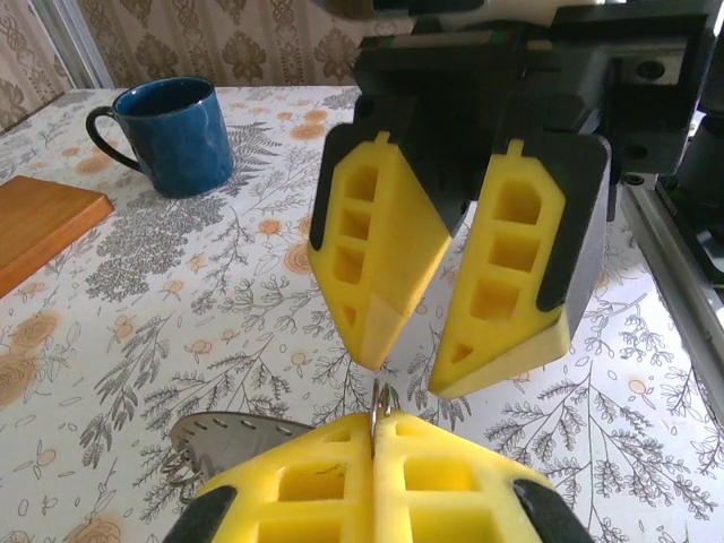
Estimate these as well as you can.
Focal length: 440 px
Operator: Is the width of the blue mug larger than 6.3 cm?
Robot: Yep.
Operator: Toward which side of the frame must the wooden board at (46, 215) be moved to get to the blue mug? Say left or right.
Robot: right
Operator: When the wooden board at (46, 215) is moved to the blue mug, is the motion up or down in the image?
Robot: up
